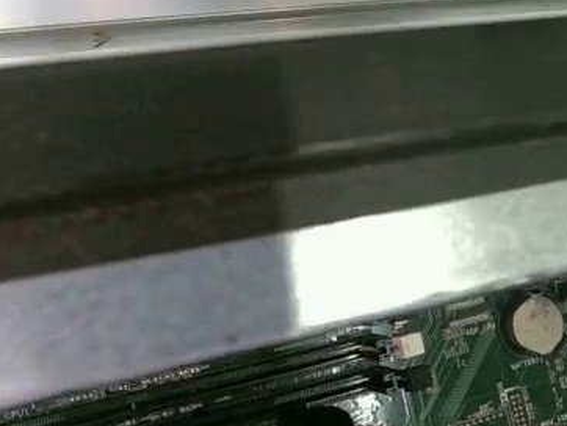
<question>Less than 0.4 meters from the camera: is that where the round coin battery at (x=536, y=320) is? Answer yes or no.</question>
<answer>Yes.</answer>
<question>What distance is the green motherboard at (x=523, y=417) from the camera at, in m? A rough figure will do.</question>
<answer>It's roughly 0.21 meters from the lens.</answer>
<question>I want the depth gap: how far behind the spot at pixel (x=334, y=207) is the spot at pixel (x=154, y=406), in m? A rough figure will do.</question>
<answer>Looks like 0.14 meters.</answer>
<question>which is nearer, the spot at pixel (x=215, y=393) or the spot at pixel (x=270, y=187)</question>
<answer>The spot at pixel (x=270, y=187).</answer>
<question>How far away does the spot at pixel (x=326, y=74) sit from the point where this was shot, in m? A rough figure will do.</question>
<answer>0.04 meters, roughly.</answer>
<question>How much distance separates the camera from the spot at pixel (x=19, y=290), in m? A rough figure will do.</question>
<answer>About 0.03 meters.</answer>
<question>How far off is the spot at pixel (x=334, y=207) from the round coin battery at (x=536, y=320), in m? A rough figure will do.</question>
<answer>Roughly 0.19 meters in a straight line.</answer>
